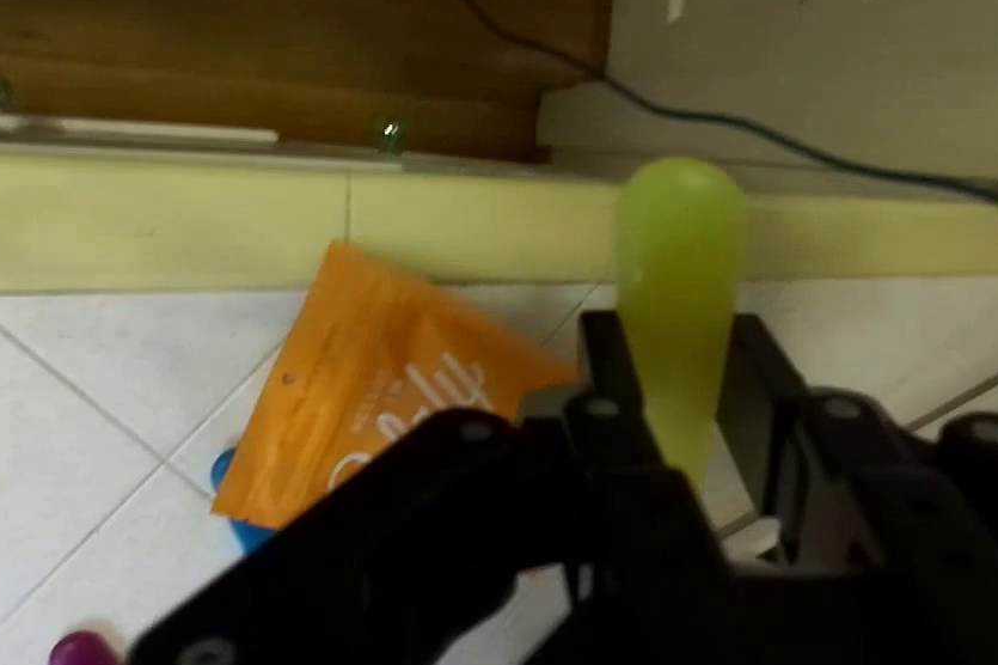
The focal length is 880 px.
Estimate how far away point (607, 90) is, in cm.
125.9
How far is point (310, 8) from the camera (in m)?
1.188
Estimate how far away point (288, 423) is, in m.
0.402
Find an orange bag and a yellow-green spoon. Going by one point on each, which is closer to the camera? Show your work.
Orange bag: at (393, 354), depth ≈ 41.9 cm
Yellow-green spoon: at (680, 223), depth ≈ 15.4 cm
Comparison: 15.4 < 41.9
Closer to the camera: yellow-green spoon
